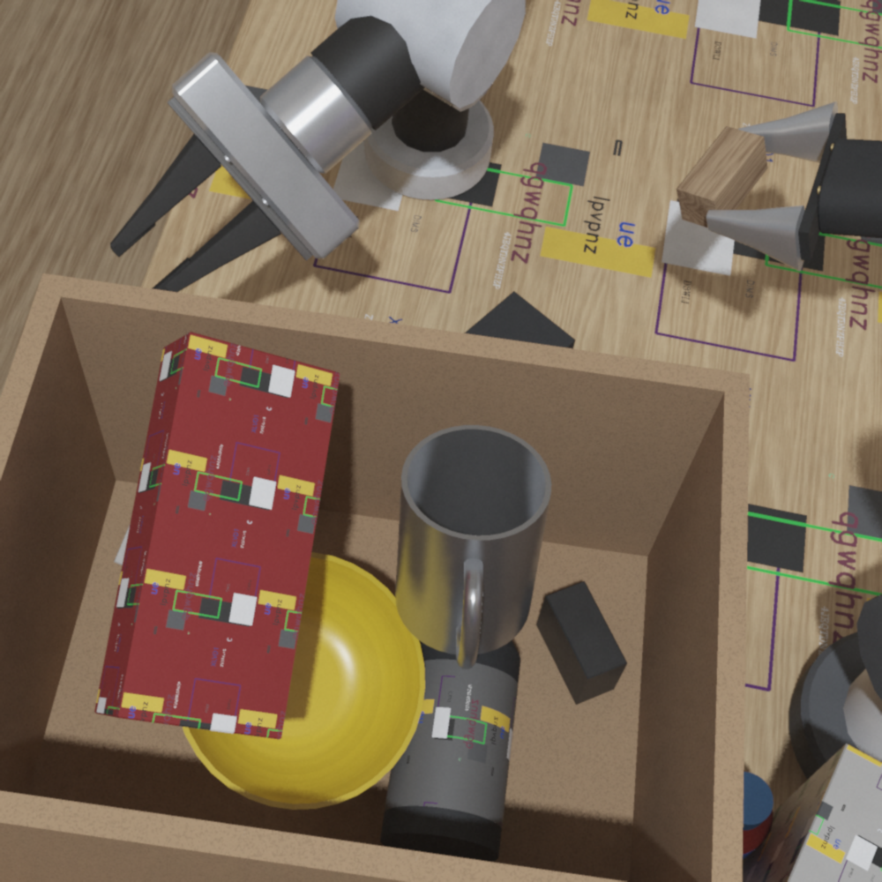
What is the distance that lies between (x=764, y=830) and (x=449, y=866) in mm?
248

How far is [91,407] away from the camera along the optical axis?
854 mm

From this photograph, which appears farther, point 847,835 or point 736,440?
point 736,440

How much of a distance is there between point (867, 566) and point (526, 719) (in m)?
0.270

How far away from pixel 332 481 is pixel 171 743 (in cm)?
19.6

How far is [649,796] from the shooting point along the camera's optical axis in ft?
2.647

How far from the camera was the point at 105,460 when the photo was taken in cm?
90.9

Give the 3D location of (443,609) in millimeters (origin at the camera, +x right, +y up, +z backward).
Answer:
(1, -91, -742)

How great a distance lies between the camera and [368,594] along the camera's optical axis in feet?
2.621

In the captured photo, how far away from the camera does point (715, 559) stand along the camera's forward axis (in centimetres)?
71.5

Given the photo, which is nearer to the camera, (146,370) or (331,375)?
(331,375)

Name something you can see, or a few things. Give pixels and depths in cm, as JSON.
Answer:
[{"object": "block", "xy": [722, 175], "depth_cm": 79.9}, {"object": "box", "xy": [220, 540], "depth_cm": 67.2}]

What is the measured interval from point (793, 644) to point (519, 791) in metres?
0.216

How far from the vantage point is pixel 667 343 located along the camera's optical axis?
103.7 centimetres

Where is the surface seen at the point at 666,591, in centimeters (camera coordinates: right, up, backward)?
(14.0, -9.4, -85.0)

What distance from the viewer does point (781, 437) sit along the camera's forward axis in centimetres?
100.2

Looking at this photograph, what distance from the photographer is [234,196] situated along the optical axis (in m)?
1.080
